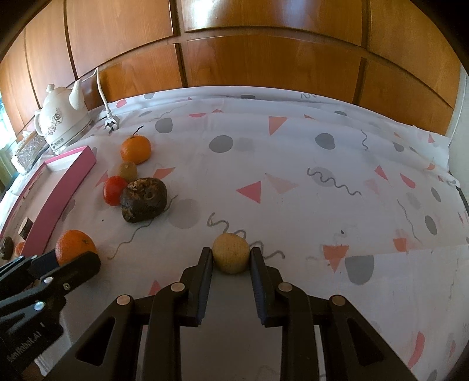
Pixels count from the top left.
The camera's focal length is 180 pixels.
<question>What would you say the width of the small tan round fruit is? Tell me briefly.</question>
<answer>Best guess: 24 millimetres.</answer>
